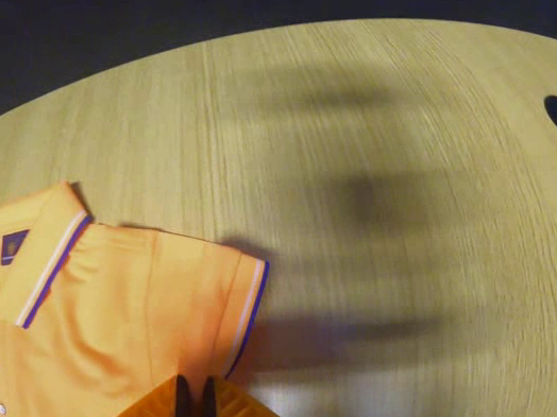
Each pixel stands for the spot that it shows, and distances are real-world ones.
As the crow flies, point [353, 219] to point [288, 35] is 179 millimetres.
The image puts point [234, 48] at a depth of 247 millimetres.
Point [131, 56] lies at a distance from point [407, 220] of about 267 millimetres.
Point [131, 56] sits 260 millimetres from the camera.
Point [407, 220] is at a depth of 177 millimetres.
